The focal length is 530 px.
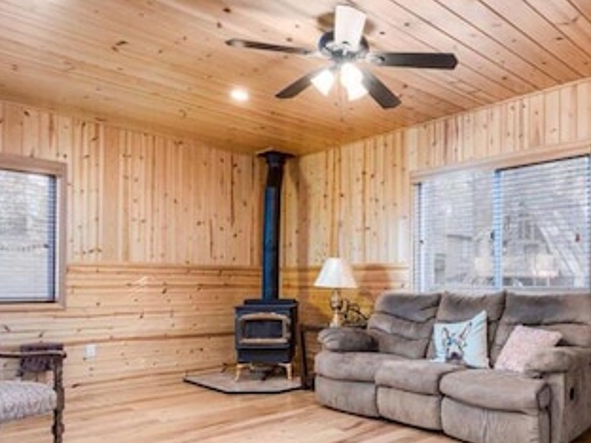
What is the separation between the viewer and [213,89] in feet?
14.8

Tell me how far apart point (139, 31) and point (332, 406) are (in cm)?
296

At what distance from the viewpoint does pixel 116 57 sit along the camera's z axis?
13.1 feet

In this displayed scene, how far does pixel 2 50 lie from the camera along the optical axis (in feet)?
13.0

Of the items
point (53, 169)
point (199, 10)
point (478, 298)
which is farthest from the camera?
point (53, 169)

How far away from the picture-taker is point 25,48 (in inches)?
154

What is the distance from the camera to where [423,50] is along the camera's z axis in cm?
350

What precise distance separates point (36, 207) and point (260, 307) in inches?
84.4

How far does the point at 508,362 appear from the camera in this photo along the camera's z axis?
3387 mm

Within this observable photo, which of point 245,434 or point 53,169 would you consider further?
point 53,169

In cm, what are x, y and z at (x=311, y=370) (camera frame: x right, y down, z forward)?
(19, 159, 553)

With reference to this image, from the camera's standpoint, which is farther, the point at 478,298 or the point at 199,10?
the point at 478,298

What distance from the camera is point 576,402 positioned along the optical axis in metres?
2.99

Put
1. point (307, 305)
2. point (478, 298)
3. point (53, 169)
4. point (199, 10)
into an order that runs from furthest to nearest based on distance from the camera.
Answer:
point (307, 305), point (53, 169), point (478, 298), point (199, 10)

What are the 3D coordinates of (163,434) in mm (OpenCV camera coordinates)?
(-881, 1479, 3706)

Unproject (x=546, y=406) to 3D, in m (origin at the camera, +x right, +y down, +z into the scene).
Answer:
(1.47, 1.08, 2.81)

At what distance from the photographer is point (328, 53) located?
322cm

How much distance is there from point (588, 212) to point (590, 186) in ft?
0.65

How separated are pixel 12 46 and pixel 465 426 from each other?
3789 millimetres

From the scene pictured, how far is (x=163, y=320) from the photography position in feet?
18.8

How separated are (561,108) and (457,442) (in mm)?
2615

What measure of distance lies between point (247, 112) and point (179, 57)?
114 cm

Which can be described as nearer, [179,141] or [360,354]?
[360,354]
